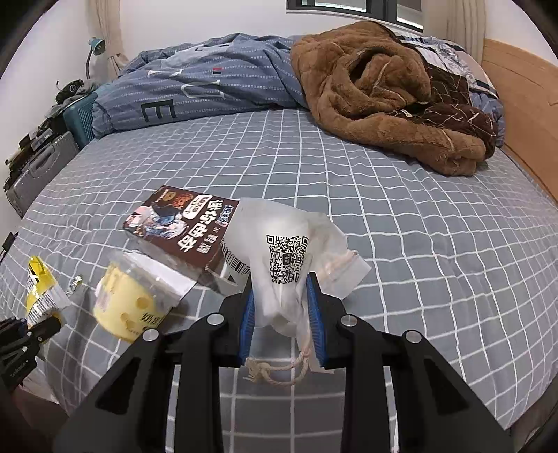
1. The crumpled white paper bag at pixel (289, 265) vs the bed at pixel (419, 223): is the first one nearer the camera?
yep
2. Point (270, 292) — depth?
4.2in
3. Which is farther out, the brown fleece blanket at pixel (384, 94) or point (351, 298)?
the brown fleece blanket at pixel (384, 94)
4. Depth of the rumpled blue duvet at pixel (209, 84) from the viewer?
22.3in
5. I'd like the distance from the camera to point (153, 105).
23.5in
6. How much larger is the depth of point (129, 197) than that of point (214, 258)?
5.8in
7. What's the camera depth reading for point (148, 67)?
23.8in
